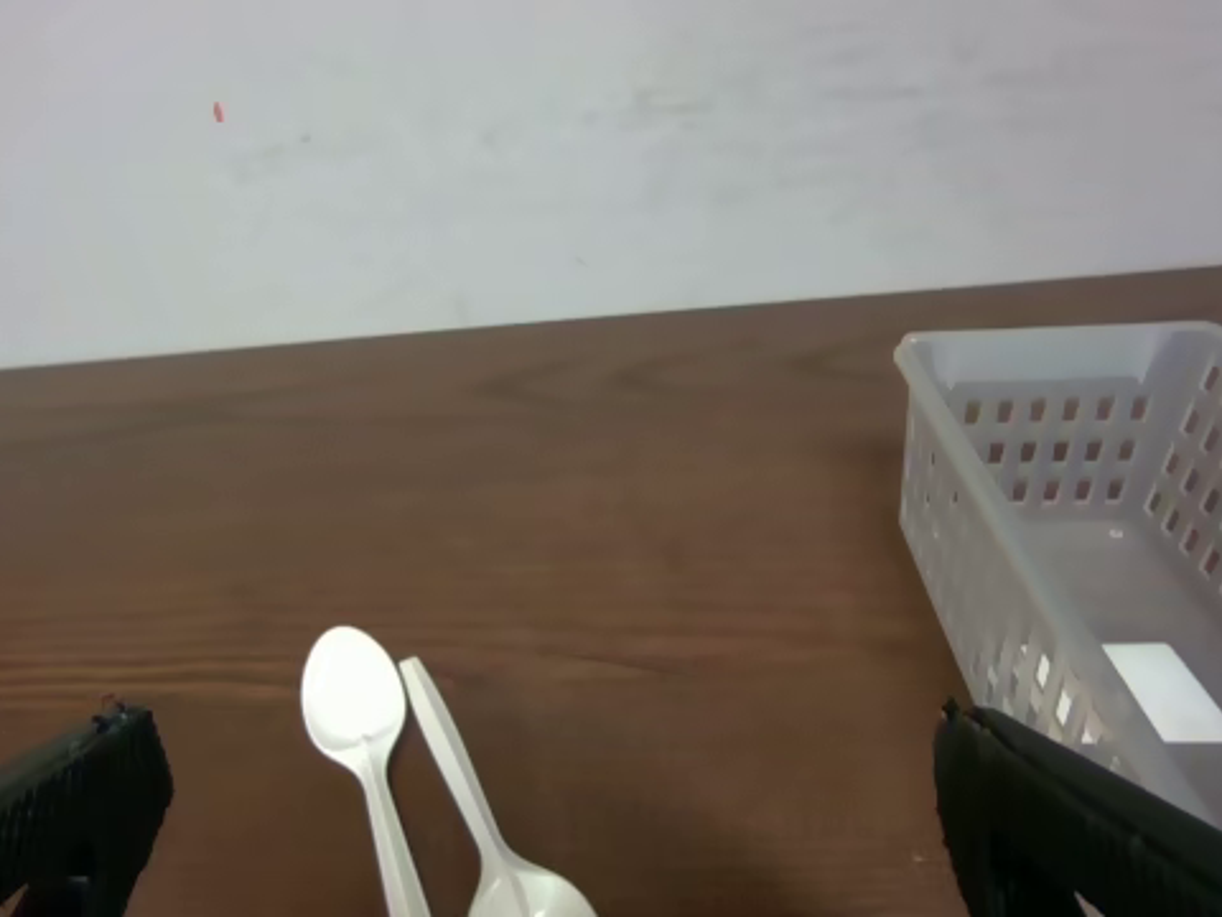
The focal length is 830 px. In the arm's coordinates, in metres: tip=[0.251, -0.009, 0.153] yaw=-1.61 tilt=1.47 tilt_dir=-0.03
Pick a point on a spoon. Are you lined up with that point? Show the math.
Spoon: pixel (350, 678)
Spot straight below the gripper: below the picture
Error right in the picture ≈ -0.082 m
Error up in the picture ≈ 0.159 m
Picture right, in the arm's axes = (cos(yaw), sin(yaw)) = (cos(-1.61), sin(-1.61)) = (-0.039, -0.999)
Picture up, in the arm's axes = (-sin(yaw), cos(yaw)) = (0.999, -0.039)
Move = error right · picture right + error up · picture up = -0.082 · (-0.039, -0.999) + 0.159 · (0.999, -0.039) = (0.162, 0.076) m
Goal = tip + move = (0.251, -0.009) + (0.162, 0.076) = (0.413, 0.067) m
Length of the move = √(0.162² + 0.076²) = 0.179 m
Lined up (within 0.02 m)? 0.179 ≥ 0.02, so no
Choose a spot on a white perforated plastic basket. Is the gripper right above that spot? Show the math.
White perforated plastic basket: pixel (1126, 487)
Spot straight below the gripper: below the picture
Error right in the picture ≈ 0.247 m
Error up in the picture ≈ 0.234 m
Picture right, in the arm's axes = (cos(yaw), sin(yaw)) = (cos(-1.61), sin(-1.61)) = (-0.039, -0.999)
Picture up, in the arm's axes = (-sin(yaw), cos(yaw)) = (0.999, -0.039)
Move = error right · picture right + error up · picture up = 0.247 · (-0.039, -0.999) + 0.234 · (0.999, -0.039) = (0.224, -0.256) m
Goal = tip + move = (0.251, -0.009) + (0.224, -0.256) = (0.475, -0.265) m
Length of the move = √(0.224² + (-0.256)²) = 0.340 m
Lined up (within 0.02 m)? 0.340 ≥ 0.02, so no
